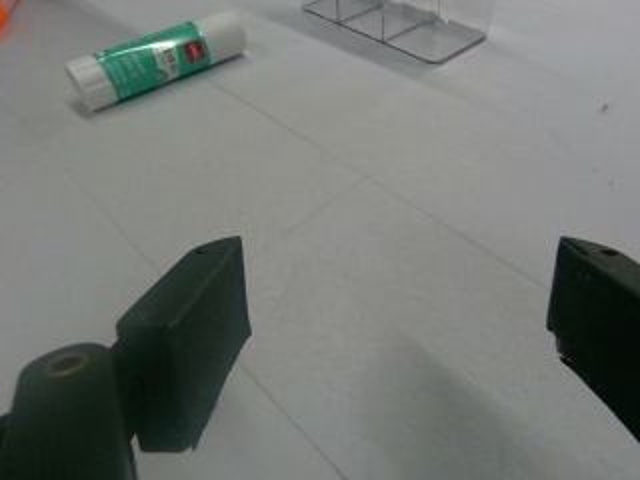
<question>What is the distance between the camera and the glue stick @ (137, 65)?</question>
<answer>Approx. 0.230 m.</answer>
<question>The glue stick @ (137, 65) length?</question>
<answer>Approx. 0.096 m.</answer>
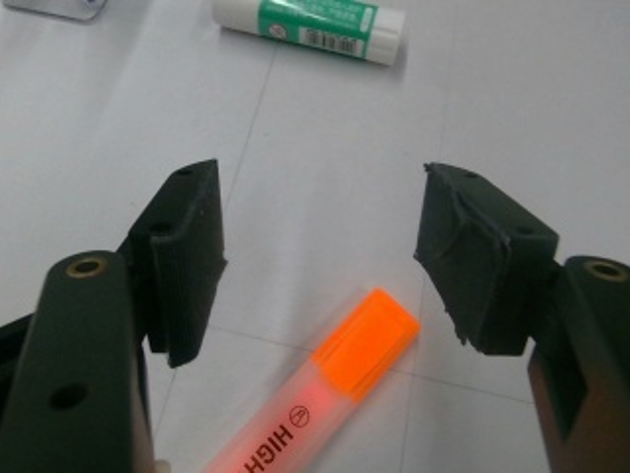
<question>What is the distance between the camera and the orange cap?</question>
<answer>Approx. 0.161 m.</answer>
<question>The orange cap length?</question>
<answer>Approx. 0.039 m.</answer>
